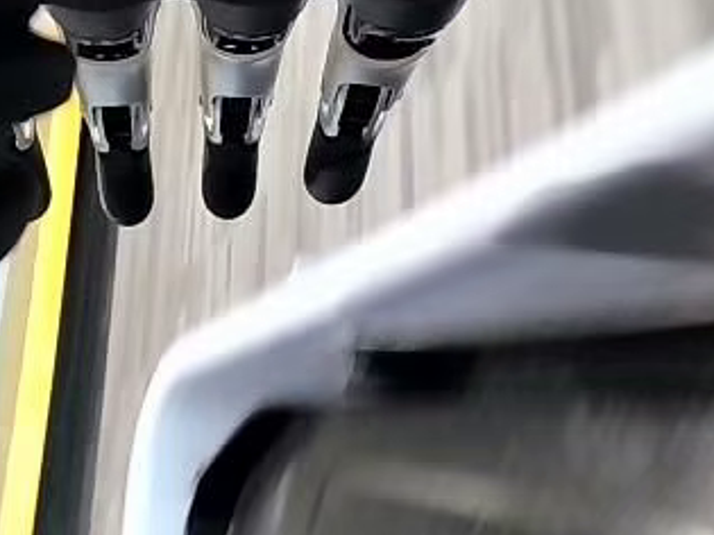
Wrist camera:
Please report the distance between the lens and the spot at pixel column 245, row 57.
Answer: 15cm
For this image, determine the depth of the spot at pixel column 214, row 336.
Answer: 31cm
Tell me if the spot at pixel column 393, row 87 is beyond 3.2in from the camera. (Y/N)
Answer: Y
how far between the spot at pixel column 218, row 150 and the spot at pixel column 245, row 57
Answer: 3cm
